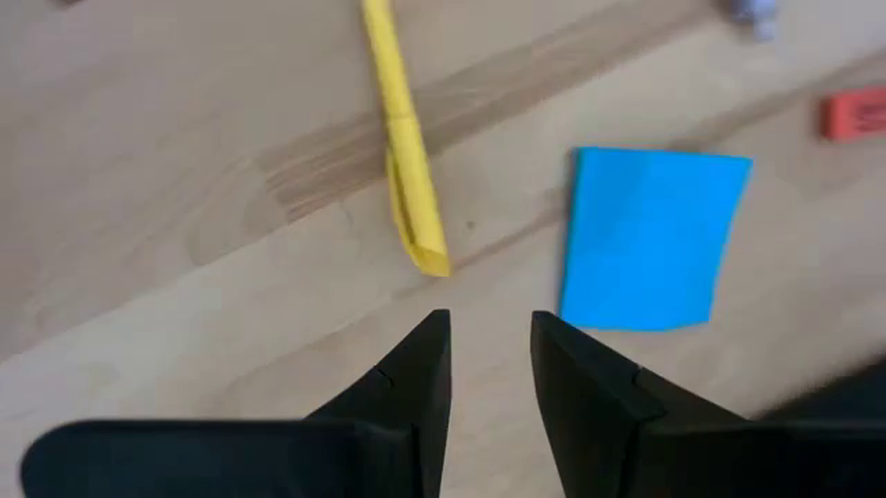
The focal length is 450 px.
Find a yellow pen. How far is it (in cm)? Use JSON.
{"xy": [402, 152], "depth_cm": 16.2}
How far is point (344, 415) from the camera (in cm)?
5.8
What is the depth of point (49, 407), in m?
0.168
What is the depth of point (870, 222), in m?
0.212
